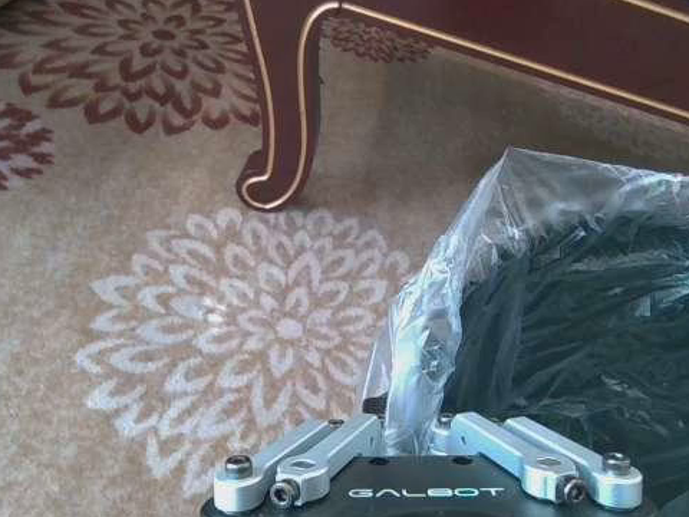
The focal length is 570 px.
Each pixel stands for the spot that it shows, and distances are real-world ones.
### how far away is the point at column 5, row 368 from the point at column 445, row 104
No need to be exact.
~874 millimetres.

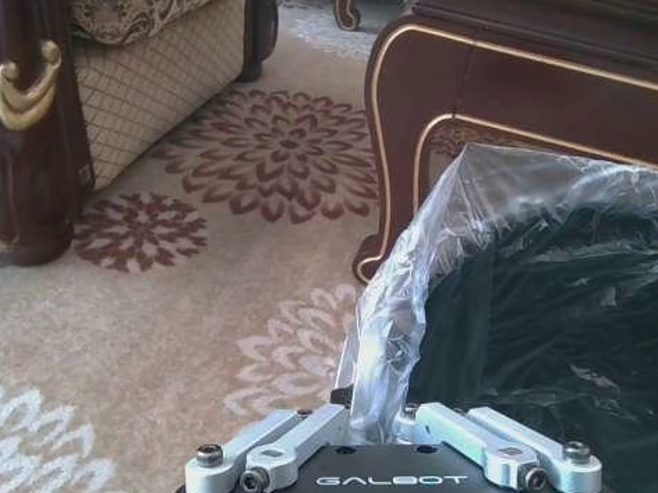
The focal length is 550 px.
### how far away is the point at column 530, row 124 from the point at column 467, row 98
No need to be exact.
~83 millimetres.

